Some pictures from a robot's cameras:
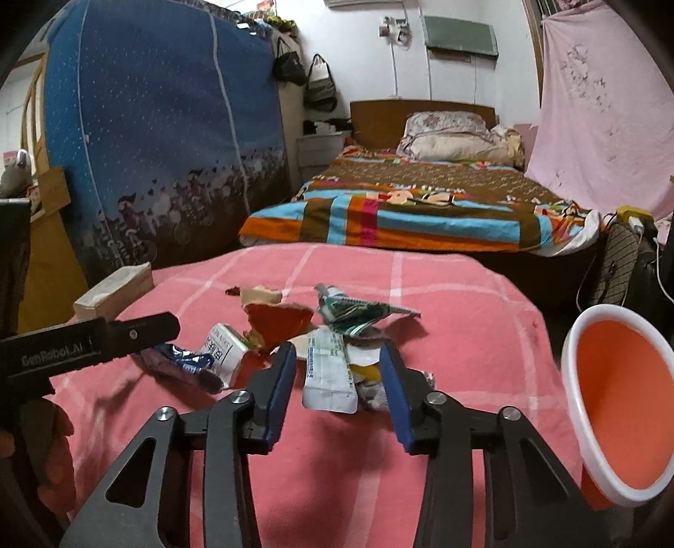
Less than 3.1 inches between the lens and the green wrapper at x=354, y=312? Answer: no
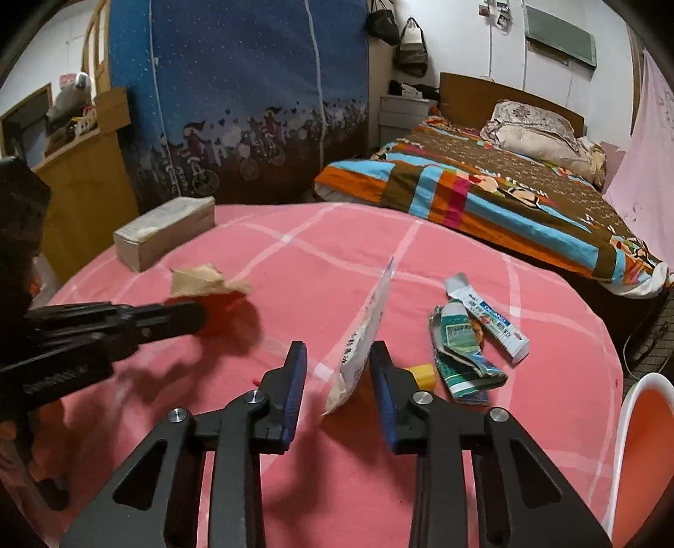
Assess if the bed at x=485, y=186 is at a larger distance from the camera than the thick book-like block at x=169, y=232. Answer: yes
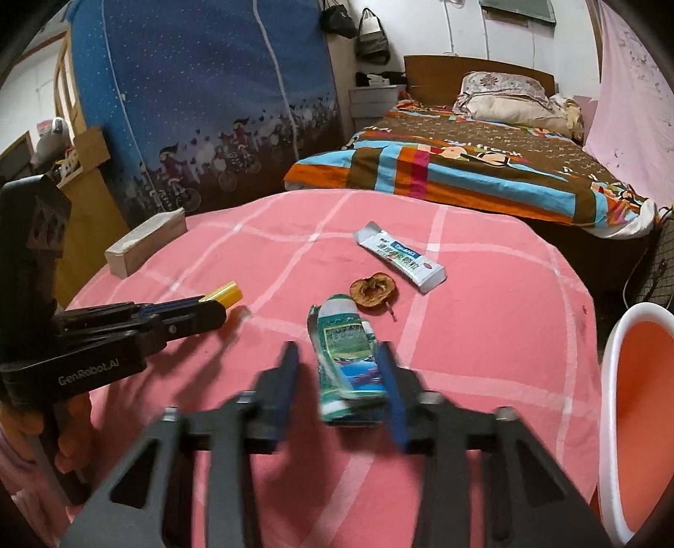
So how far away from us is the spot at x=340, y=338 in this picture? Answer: 4.6 inches
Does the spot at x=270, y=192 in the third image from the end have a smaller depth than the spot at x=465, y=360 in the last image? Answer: no
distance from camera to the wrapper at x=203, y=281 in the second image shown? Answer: 5.5 inches
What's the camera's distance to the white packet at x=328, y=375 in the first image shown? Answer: 4.3 inches
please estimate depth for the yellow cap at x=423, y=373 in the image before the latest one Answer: 4.5 inches
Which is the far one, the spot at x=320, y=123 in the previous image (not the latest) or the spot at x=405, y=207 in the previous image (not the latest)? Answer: the spot at x=320, y=123 in the previous image (not the latest)
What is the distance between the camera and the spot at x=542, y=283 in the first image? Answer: 22.8 inches
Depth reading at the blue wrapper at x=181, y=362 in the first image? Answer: 5.3 inches
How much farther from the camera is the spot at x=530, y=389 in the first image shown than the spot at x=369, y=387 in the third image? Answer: 1.2 inches
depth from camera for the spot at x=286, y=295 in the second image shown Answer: 7.4 inches
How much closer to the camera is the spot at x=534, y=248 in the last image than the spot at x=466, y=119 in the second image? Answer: 62.1 inches
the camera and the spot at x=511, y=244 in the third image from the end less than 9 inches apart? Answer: no
